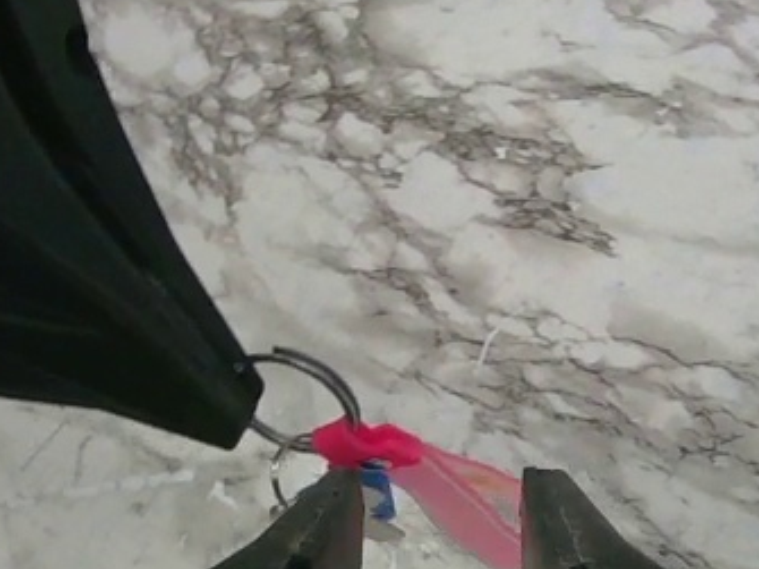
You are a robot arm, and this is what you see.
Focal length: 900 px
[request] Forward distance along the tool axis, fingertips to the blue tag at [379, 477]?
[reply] 0.029 m
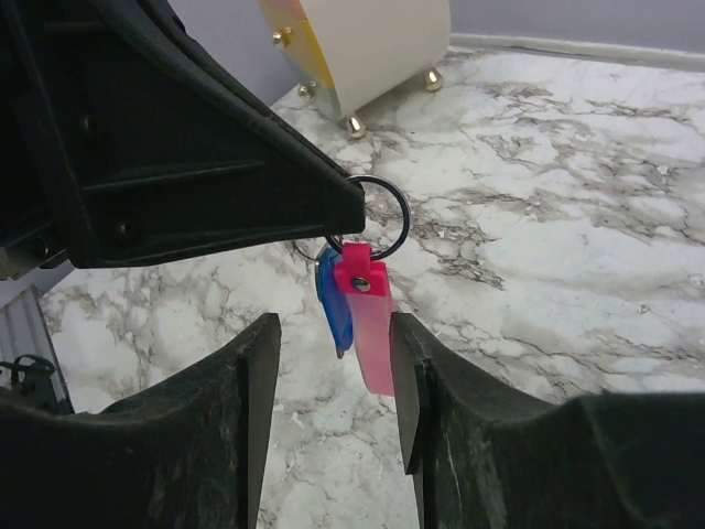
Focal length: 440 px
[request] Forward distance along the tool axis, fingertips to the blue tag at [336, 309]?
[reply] 0.008 m
